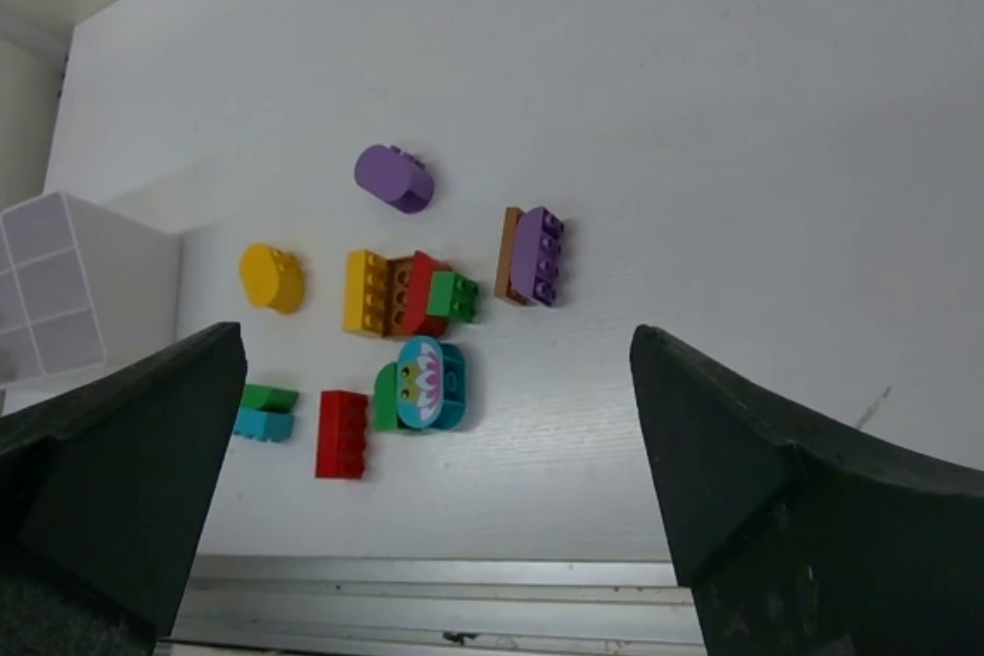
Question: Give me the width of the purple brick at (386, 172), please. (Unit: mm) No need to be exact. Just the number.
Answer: 43

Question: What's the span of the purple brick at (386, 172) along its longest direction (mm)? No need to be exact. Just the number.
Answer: 67

